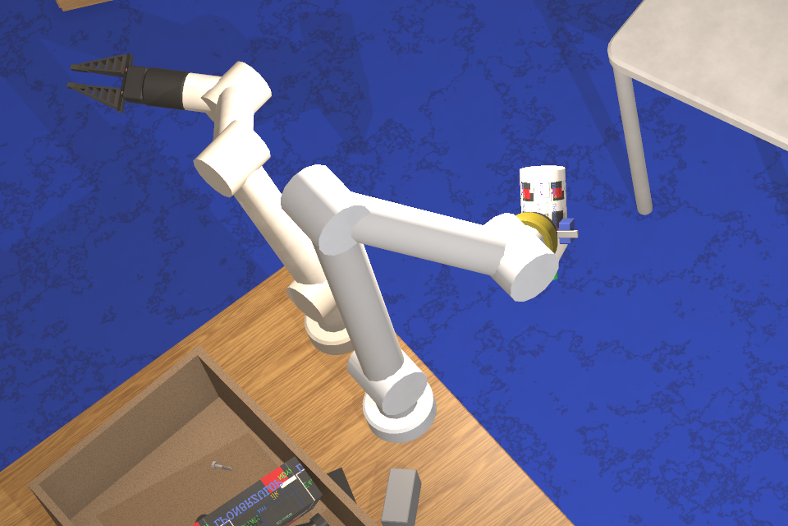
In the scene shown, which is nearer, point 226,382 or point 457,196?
point 226,382

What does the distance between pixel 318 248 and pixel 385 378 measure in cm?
30.8

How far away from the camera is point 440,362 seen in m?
3.821

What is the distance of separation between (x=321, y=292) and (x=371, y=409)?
17.5cm

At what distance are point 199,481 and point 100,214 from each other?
1286 mm

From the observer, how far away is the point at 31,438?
390.1 centimetres

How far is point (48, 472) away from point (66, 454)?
3.5cm

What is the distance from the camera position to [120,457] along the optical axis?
9.729 feet

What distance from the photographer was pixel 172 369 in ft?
9.635

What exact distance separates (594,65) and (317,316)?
134.2cm

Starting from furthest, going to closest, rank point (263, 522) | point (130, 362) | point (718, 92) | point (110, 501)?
point (130, 362)
point (718, 92)
point (110, 501)
point (263, 522)

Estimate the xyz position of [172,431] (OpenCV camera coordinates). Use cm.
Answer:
(-31.2, 23.8, 301.3)

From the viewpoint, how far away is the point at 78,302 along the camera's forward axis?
404.8cm

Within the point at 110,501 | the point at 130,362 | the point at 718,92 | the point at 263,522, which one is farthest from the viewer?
the point at 130,362

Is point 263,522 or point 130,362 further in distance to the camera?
point 130,362

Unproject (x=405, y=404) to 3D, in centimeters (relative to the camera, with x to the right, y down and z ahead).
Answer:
(1.6, 19.1, 287.9)

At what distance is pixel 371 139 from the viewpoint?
412.7 cm

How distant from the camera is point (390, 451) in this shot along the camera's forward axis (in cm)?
293.9

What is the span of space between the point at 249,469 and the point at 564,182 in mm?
591

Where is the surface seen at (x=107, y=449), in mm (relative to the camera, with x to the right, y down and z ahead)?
(-393, 257, 2936)

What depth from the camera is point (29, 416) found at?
3928 millimetres

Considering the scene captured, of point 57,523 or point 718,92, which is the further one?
point 718,92

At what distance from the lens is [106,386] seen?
154.78 inches
